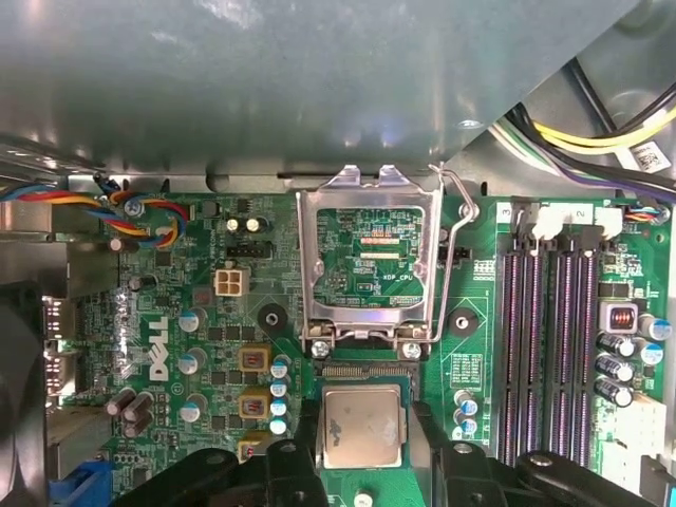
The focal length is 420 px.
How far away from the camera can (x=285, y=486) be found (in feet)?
0.291

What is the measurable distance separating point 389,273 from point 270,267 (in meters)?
0.046

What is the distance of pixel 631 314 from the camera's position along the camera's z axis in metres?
0.155

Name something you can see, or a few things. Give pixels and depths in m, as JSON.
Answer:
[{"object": "raised hinged lid", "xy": [364, 259], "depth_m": 0.164}, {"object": "cpu", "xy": [361, 426], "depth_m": 0.159}]

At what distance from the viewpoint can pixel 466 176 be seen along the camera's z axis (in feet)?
0.559

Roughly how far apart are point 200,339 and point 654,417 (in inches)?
6.88

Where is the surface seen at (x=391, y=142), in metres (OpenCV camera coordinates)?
(0.014, -0.031, 0.112)

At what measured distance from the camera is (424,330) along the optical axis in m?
0.159

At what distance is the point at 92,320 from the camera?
0.168 metres

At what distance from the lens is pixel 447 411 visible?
0.166 m

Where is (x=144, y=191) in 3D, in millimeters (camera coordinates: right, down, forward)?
(-80, -28, 171)

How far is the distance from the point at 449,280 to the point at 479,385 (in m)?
0.043

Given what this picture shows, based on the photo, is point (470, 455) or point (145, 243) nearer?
point (470, 455)

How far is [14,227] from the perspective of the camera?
136mm

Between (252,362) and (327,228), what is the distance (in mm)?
60

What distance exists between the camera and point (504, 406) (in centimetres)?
16.0

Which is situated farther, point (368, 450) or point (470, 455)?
point (368, 450)
